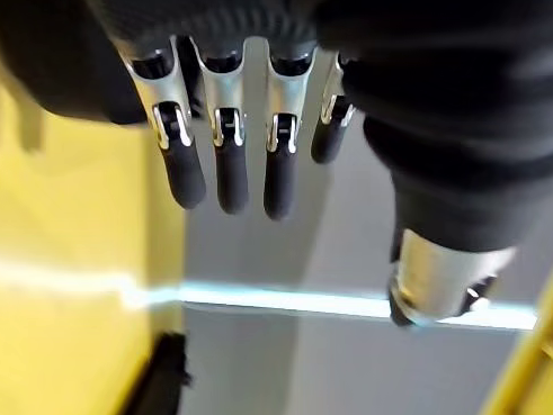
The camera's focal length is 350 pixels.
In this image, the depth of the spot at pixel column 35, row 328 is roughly 15.7 cm.
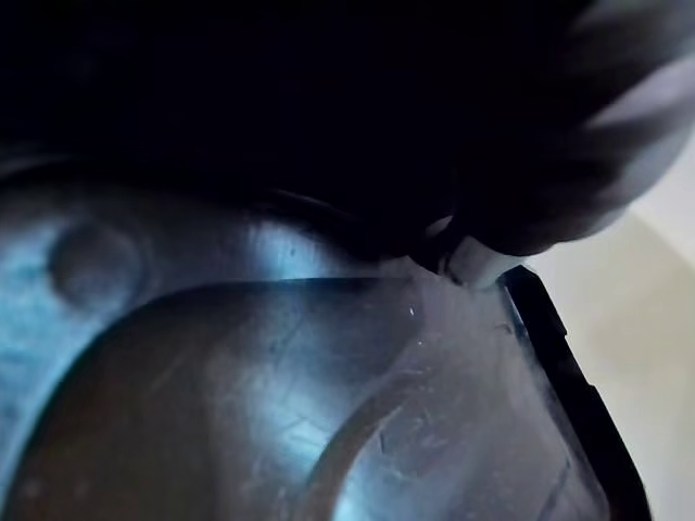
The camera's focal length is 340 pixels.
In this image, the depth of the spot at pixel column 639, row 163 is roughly 8.3 cm.
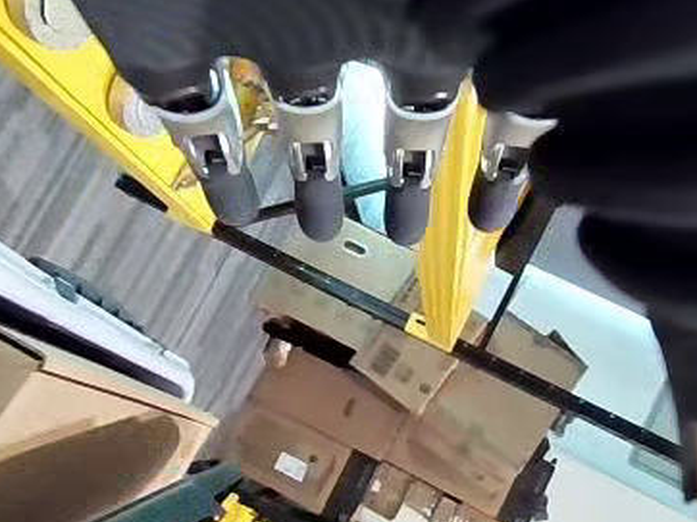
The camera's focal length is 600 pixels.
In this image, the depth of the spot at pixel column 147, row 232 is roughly 134.6 cm.
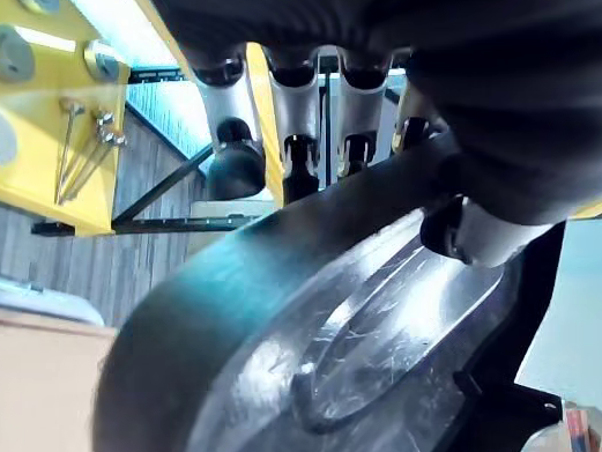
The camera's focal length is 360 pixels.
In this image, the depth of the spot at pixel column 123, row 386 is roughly 7.6 cm.
